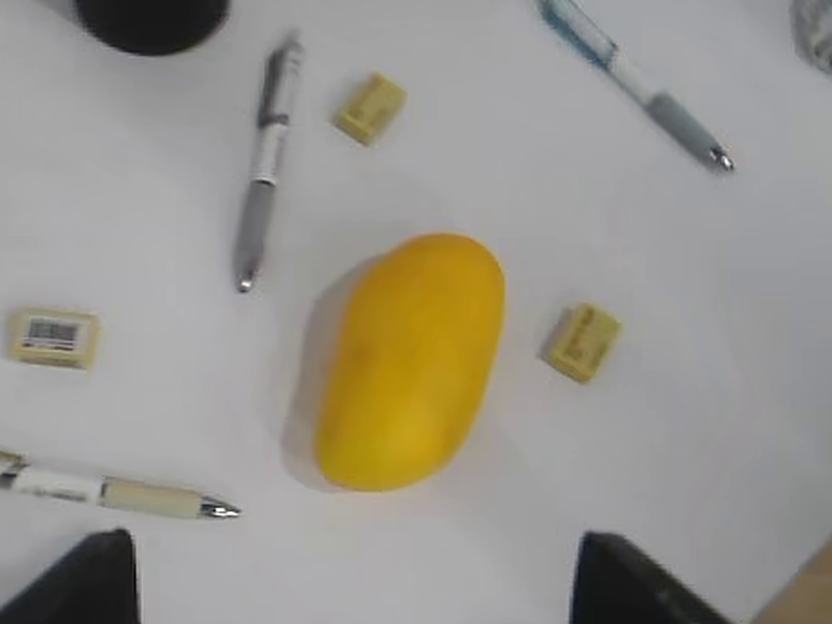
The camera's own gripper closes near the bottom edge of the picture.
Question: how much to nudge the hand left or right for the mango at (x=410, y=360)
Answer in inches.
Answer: Right by 1.0 inches.

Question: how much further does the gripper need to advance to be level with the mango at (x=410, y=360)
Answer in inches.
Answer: 8.7 inches.

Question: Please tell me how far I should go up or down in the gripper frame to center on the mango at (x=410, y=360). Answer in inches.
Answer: Down by 1.9 inches.

